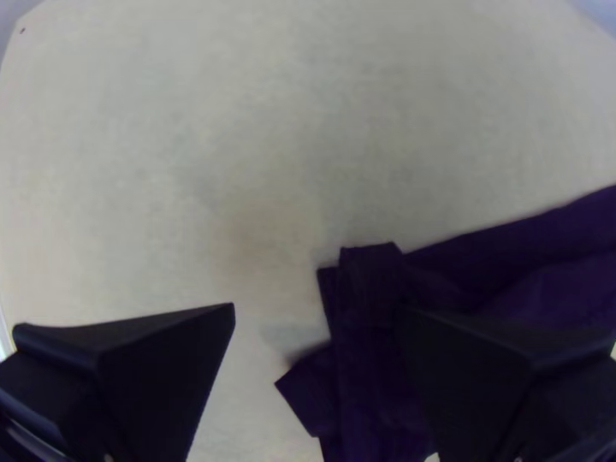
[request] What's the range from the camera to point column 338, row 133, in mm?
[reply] 142
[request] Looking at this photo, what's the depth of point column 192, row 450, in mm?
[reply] 153
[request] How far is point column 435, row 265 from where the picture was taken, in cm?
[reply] 14.4
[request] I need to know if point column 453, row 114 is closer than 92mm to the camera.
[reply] No.
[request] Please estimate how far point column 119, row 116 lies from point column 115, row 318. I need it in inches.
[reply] 4.6
